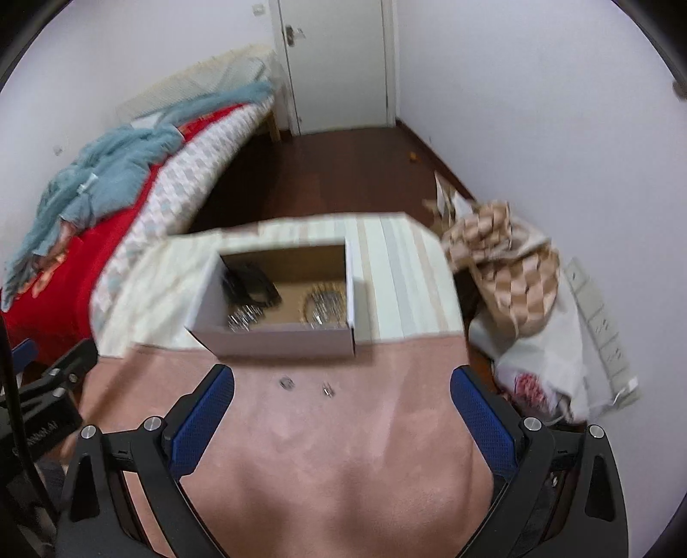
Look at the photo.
Comparing how far the point at <567, 294> and the point at <245, 244> are from the camera, the nearer is the point at <245, 244>.
From the point at <434, 462> to the point at <129, 358> it is 42 centimeters.
From the camera's viewpoint, the farther of the point at <434, 462> and the point at <124, 217> is the point at <124, 217>.
